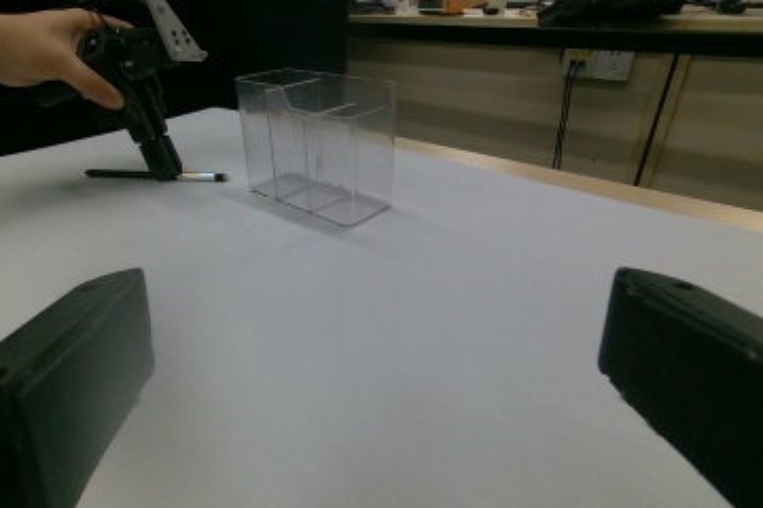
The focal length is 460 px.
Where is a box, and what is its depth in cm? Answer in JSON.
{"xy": [318, 144], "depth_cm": 34.0}
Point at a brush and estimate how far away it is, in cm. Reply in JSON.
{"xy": [121, 172], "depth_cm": 47.3}
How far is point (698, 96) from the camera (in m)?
1.202
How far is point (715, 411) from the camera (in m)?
0.064
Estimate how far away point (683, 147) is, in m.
1.268
